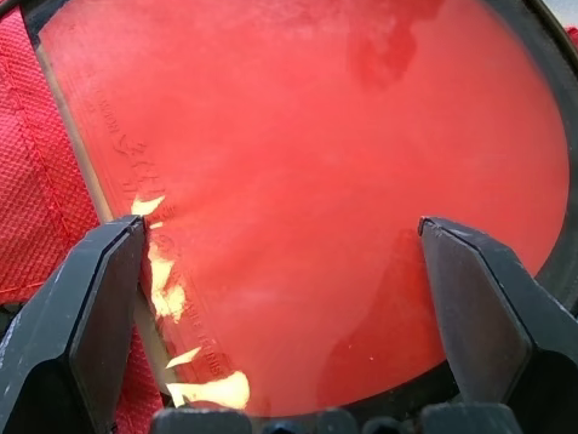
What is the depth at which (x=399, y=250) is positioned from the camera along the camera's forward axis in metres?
0.137

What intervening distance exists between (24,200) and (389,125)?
10.7cm

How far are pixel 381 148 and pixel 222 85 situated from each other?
2.06 inches

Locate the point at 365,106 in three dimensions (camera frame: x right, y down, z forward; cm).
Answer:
(2.4, -3.5, 15.1)

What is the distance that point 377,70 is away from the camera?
157mm

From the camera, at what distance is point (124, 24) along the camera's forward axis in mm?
146

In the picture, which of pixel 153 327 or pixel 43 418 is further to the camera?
pixel 153 327

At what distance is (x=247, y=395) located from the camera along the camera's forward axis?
4.68 inches

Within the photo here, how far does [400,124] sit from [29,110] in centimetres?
11.0

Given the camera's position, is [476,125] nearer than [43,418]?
No

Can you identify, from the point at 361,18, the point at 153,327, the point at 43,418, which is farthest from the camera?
the point at 361,18

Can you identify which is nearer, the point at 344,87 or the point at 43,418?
the point at 43,418

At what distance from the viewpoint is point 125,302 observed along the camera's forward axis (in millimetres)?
101

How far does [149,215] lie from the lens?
128 mm

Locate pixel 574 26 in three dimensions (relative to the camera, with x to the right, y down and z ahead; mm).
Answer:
(105, -70, 181)

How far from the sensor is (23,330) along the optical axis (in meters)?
0.074

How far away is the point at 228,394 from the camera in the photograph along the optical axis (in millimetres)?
118

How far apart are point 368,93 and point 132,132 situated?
0.245ft

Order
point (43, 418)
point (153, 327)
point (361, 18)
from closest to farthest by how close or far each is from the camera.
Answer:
point (43, 418), point (153, 327), point (361, 18)

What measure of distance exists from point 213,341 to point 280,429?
6.2 centimetres

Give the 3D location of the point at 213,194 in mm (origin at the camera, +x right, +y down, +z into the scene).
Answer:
(-22, -6, 133)

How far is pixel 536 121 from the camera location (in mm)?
161
